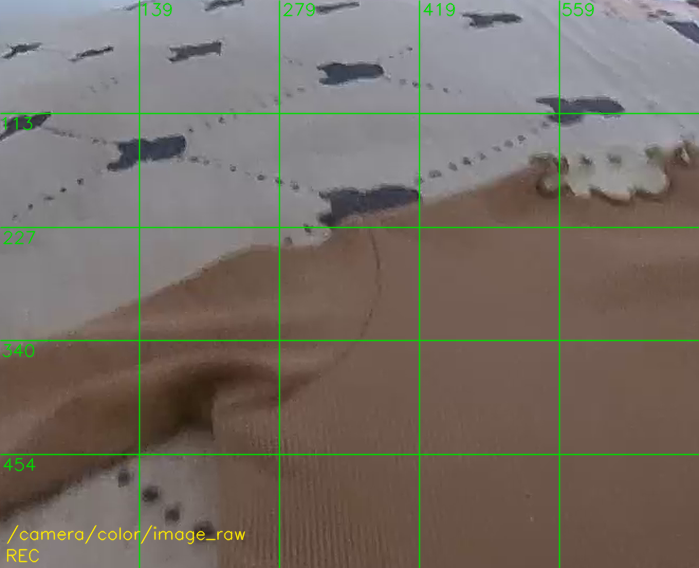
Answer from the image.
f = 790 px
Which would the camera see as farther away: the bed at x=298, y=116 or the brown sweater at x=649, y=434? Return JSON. {"answer": "bed"}
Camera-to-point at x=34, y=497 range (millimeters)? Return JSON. {"answer_mm": 259}
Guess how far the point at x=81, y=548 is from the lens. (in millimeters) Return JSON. {"answer_mm": 239}
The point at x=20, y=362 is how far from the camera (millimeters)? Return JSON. {"answer_mm": 318}
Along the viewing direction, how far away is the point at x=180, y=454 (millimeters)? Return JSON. {"answer_mm": 271}
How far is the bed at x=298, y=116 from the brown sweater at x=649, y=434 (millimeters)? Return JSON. {"answer_mm": 414}
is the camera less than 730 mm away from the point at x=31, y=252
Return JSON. {"answer": true}
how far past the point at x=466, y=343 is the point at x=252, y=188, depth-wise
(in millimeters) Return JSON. {"answer_mm": 184}
